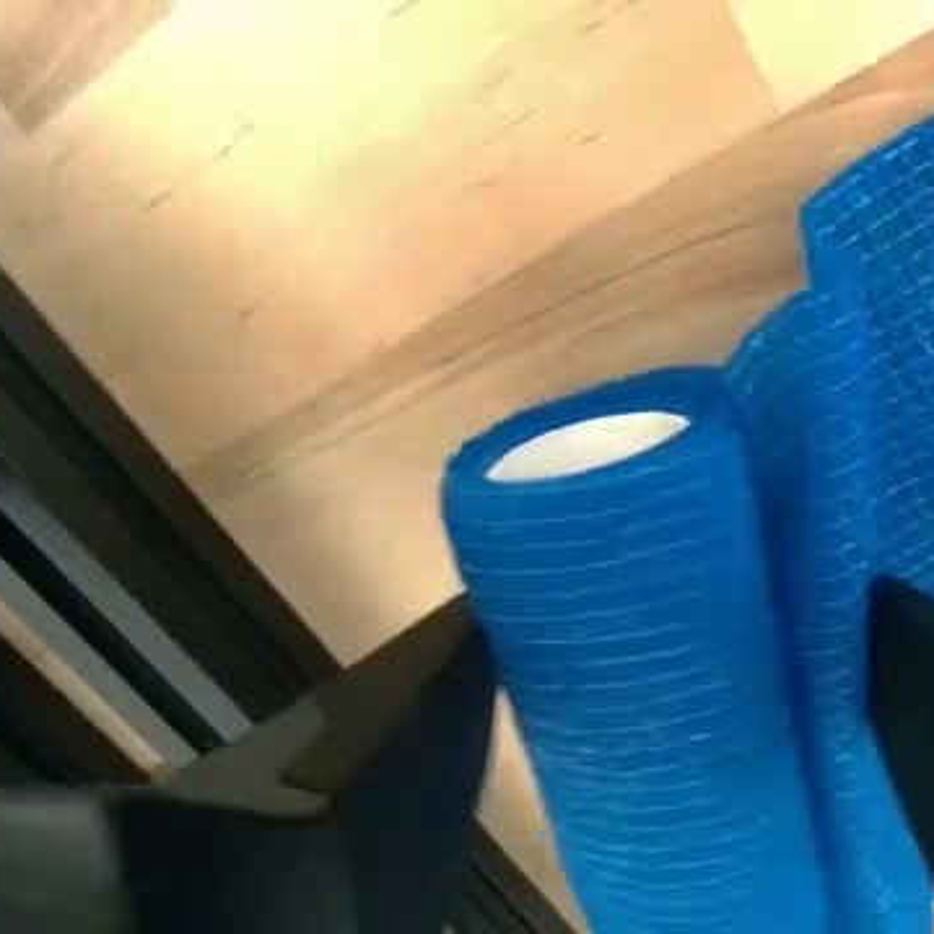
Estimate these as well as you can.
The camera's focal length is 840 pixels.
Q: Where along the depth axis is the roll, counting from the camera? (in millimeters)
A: 84
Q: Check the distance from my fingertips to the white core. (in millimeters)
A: 34
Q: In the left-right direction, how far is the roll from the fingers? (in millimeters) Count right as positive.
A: -8
